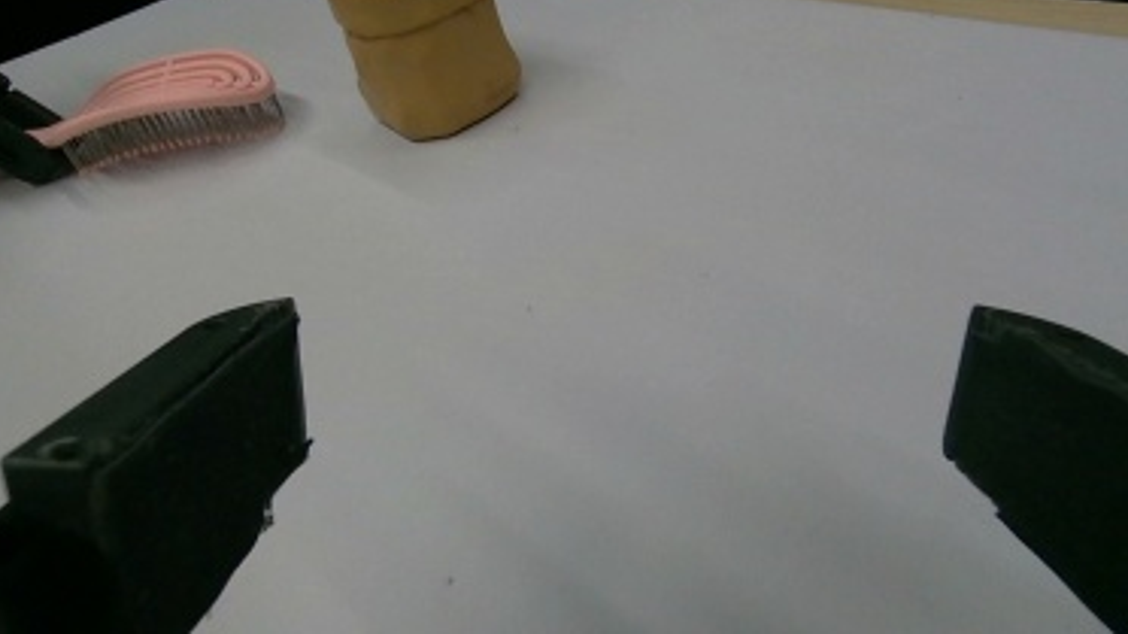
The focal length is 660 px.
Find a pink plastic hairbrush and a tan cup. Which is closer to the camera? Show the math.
Pink plastic hairbrush: pixel (195, 98), depth ≈ 34.9 cm
Tan cup: pixel (435, 59), depth ≈ 30.9 cm
Compare the depths: 30.9 < 34.9
Answer: tan cup
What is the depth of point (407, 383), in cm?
22.4
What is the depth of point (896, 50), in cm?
33.6
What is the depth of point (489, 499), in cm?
18.8
